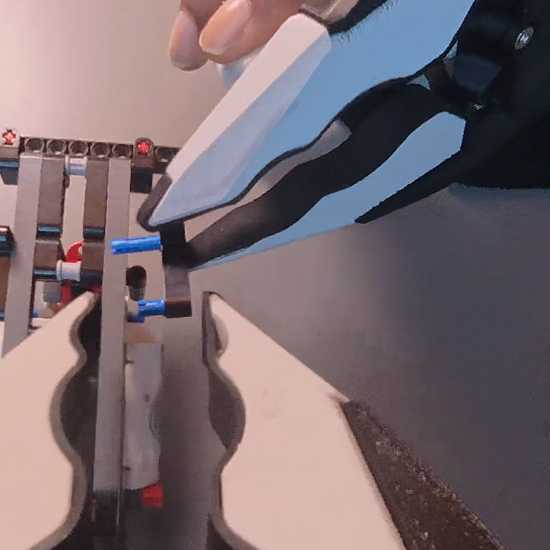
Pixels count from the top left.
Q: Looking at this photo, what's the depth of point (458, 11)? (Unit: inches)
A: 6.0 inches
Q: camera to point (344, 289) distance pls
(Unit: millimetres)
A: 269 millimetres
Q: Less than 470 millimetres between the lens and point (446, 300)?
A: Yes
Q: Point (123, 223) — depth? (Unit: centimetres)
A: 17.1 centimetres
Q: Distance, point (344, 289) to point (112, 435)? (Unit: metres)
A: 0.155 metres
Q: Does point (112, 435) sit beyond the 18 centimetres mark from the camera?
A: No
